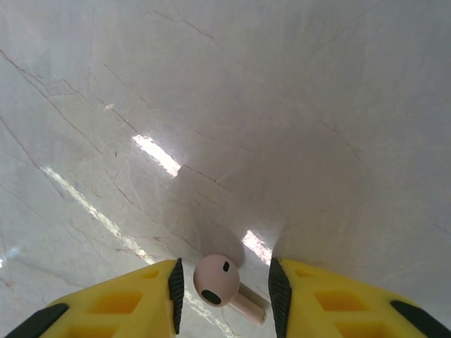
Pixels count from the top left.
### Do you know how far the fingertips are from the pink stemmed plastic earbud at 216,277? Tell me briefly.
The pink stemmed plastic earbud at 216,277 sits 0.009 meters from the gripper's fingertips.

